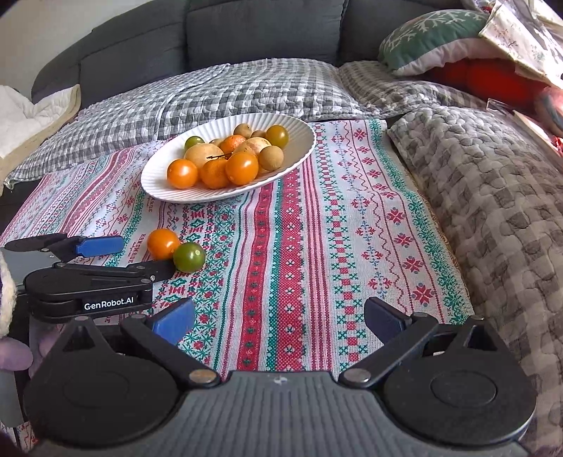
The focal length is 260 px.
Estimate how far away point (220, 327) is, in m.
0.17
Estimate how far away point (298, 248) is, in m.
0.22
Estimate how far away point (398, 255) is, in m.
0.20
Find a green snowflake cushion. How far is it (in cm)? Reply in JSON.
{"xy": [431, 42], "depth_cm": 31.0}
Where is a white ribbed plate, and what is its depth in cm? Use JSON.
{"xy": [302, 143], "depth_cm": 28.4}
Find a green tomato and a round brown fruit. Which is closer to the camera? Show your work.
Green tomato: at (188, 257), depth ≈ 20.5 cm
Round brown fruit: at (270, 158), depth ≈ 25.1 cm
Compare the depths: 20.5 < 25.1
Closer to the camera: green tomato
